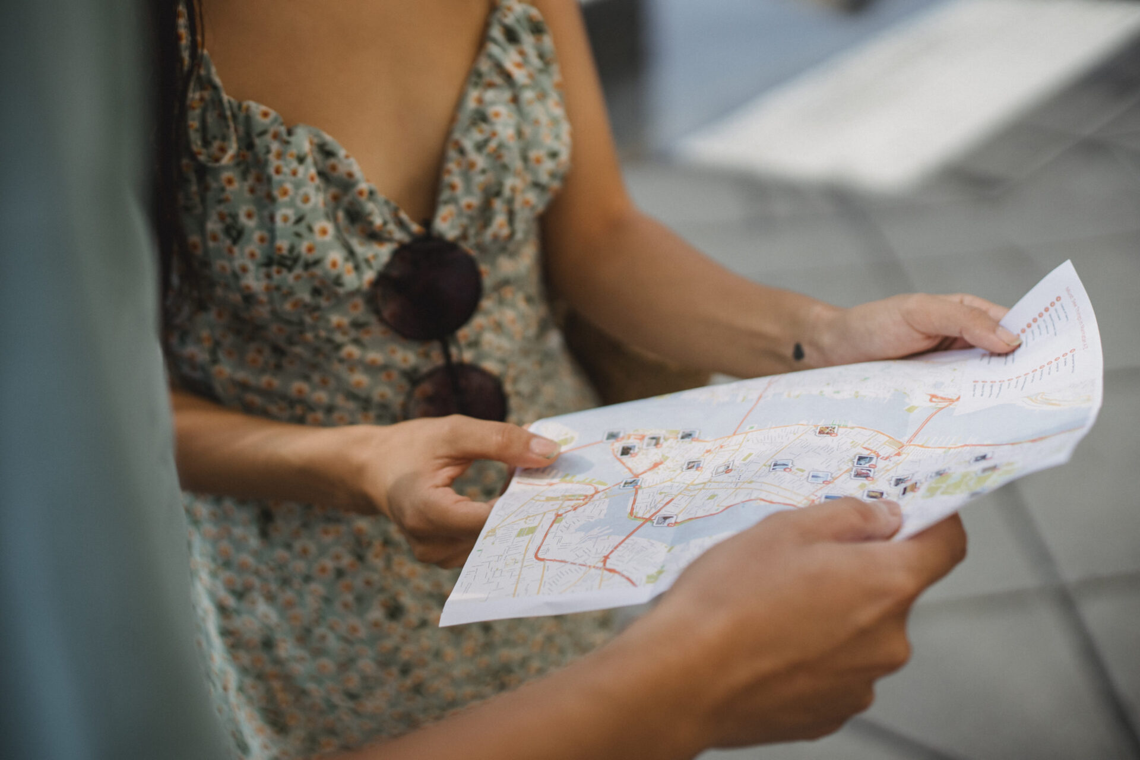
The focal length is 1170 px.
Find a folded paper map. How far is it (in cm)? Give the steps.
Position in the image: (782, 458)
Edge pixels: (468, 559), (1101, 358)
Size in pixels = √((1101 − 468)² + (559 − 358)²) = 664 px
True size ≈ 36.2 cm
Depth = focal length × true size / size in pixels = 1170 × 36.2 / 664 = 63.8 cm
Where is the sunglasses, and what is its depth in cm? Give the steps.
Position in the image: (434, 314)
Edge pixels: (414, 239), (466, 415)
Size in pixels = √((466 − 414)² + (415 − 239)²) = 184 px
True size ≈ 12.6 cm
Depth = focal length × true size / size in pixels = 1170 × 12.6 / 184 = 80.1 cm
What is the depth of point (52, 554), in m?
0.403
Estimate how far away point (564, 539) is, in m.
0.625
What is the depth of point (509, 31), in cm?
85.3
